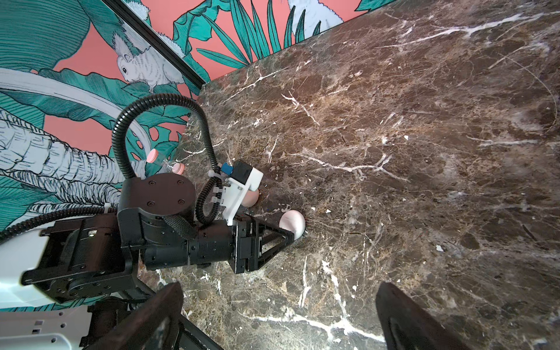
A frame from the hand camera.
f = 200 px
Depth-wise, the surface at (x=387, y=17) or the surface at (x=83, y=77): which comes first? surface at (x=387, y=17)
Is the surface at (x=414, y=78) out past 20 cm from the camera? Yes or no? yes
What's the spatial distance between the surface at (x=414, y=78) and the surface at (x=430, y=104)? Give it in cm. 6.0
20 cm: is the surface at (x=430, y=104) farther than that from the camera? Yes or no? yes
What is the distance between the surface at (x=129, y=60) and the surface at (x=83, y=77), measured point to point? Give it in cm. 15.4
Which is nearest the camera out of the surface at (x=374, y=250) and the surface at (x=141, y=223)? surface at (x=141, y=223)
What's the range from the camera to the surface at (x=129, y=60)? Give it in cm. 67.2
